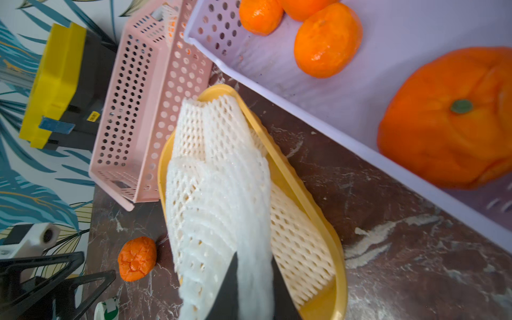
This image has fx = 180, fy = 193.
1. How far away does the yellow tray at (283, 171) sit from the point where this was shot in cm? Format: JSON
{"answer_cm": 14.4}
2. Give the two-axis move, ignoring depth, that centers the gripper on the bare orange at (306, 11). (in cm) Format: JSON Count right and down as positive.
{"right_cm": 5.8, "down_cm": -13.3}
3. Could you work out how far sideways the hand must move to line up with the yellow tray at (283, 171) in cm? Format: JSON Use signs: + is right.
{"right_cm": 2.5}
4. Along the line the hand is pointing, how far ahead of the fingertips does the bare orange at (306, 11) lie in cm? Format: JSON
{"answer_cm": 17.7}
